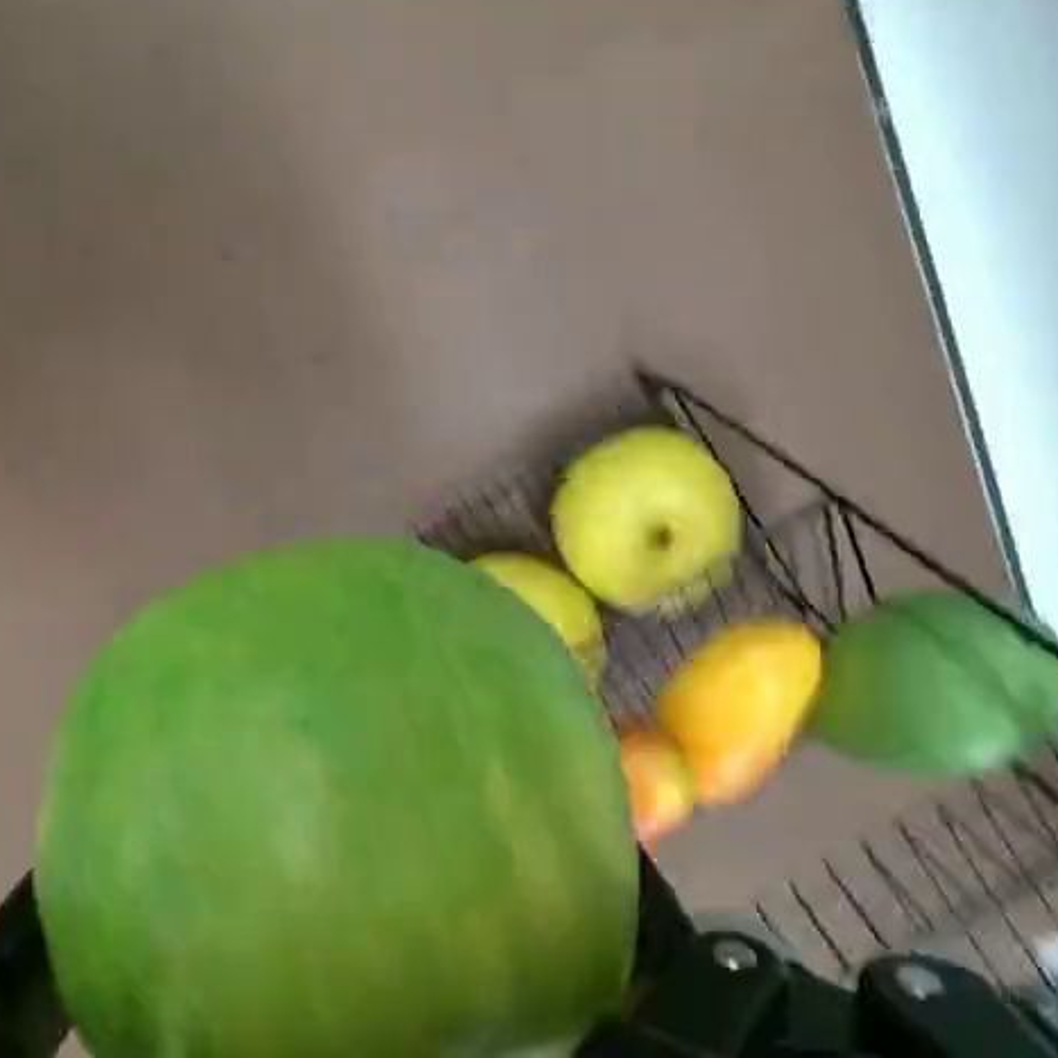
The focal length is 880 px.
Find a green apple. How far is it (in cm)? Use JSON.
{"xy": [646, 508], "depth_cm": 49.8}
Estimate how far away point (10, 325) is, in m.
0.564
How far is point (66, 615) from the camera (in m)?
0.608
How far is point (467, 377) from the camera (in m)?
0.572
